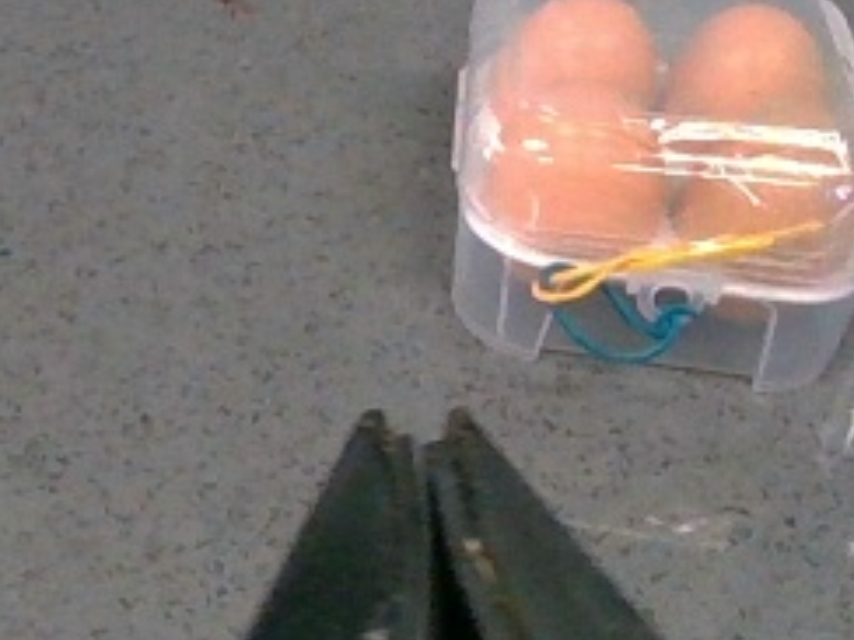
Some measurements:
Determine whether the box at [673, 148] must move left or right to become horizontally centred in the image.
Left.

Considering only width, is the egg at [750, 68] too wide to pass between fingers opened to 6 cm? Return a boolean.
False

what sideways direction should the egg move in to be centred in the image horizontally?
Left.

